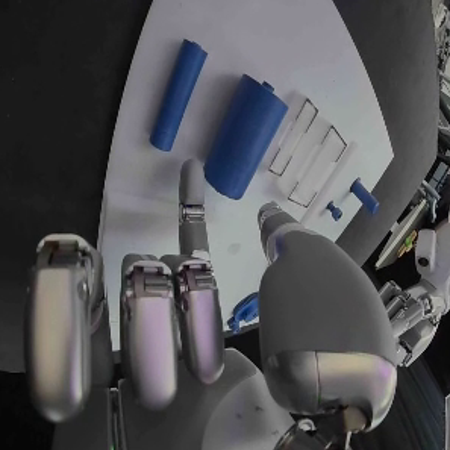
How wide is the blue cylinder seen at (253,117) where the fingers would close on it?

roughly 2.9 centimeters

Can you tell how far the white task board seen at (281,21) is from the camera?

Depth: 10.1 centimeters.

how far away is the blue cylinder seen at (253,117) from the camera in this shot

The blue cylinder seen at (253,117) sits about 10.7 centimeters away.

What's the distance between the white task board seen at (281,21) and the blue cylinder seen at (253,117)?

My estimate is 6.1 centimeters.

